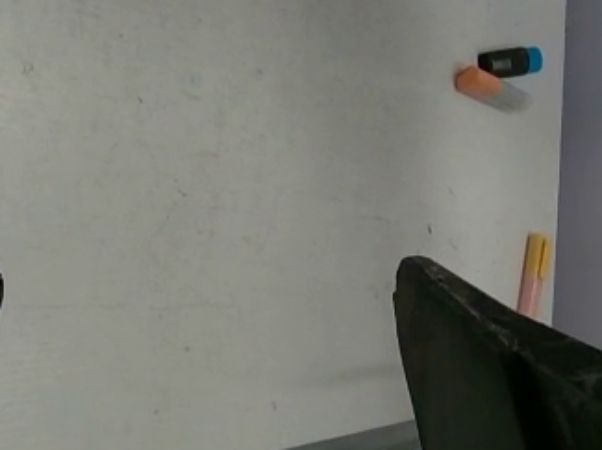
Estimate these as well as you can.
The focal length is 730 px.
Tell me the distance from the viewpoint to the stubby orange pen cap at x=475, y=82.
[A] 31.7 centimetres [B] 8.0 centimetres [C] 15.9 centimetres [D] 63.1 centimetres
[D] 63.1 centimetres
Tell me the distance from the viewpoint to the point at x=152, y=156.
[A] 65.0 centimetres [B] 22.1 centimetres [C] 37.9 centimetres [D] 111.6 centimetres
[C] 37.9 centimetres
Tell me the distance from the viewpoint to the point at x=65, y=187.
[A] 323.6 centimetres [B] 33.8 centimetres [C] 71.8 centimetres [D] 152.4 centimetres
[B] 33.8 centimetres
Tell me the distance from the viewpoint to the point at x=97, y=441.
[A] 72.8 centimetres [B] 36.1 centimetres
[B] 36.1 centimetres
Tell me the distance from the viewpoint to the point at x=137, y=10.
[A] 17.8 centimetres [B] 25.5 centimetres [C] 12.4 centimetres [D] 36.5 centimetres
[D] 36.5 centimetres
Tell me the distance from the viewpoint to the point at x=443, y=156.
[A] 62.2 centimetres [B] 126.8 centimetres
[A] 62.2 centimetres
